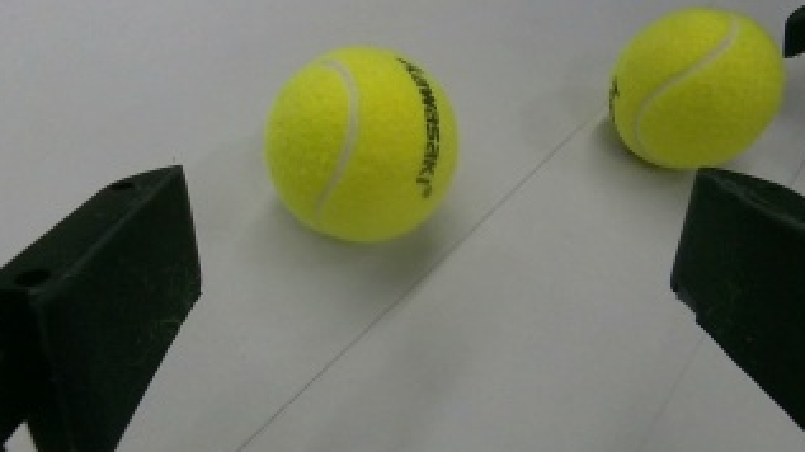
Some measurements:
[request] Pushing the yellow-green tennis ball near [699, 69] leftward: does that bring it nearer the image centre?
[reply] yes
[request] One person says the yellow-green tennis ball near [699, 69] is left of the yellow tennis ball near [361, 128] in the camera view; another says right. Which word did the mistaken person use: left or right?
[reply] left
